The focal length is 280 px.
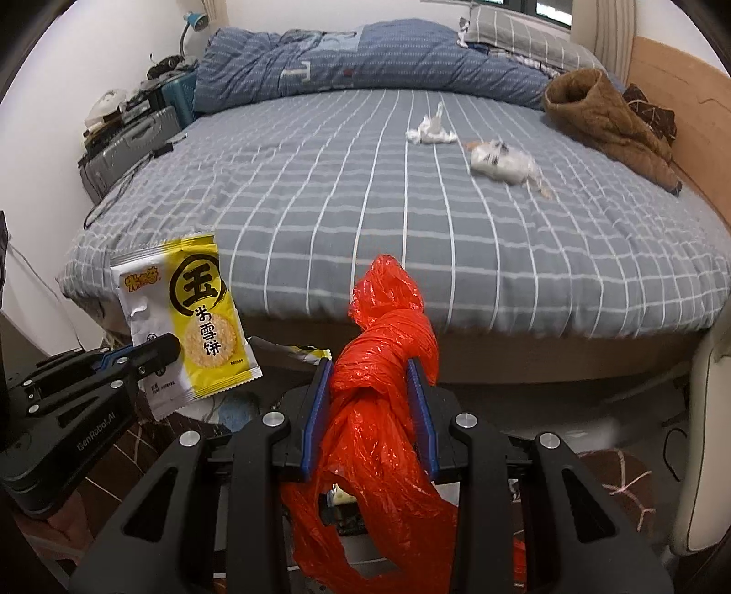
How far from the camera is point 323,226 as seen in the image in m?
0.303

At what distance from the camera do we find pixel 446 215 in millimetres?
297

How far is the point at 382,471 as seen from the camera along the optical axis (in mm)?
83

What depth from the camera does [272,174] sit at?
1.309 ft

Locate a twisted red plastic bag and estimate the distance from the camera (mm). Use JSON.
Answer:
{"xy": [384, 365], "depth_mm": 110}

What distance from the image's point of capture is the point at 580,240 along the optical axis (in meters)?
0.280

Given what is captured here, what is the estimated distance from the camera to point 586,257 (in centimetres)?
26.5

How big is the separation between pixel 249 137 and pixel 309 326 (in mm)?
518

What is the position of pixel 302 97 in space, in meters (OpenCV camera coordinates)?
(-0.267, -0.765, 0.852)

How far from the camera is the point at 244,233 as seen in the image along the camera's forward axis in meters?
0.309

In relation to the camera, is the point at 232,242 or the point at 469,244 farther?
the point at 232,242

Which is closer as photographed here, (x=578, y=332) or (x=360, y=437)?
(x=360, y=437)

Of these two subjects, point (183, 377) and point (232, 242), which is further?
point (232, 242)

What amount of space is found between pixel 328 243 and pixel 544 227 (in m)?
0.262

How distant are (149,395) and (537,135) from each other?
0.822 metres

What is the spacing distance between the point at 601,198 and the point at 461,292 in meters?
0.366

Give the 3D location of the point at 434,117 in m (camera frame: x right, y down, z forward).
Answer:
(0.113, -0.326, 0.426)

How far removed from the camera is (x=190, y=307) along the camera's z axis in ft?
0.510
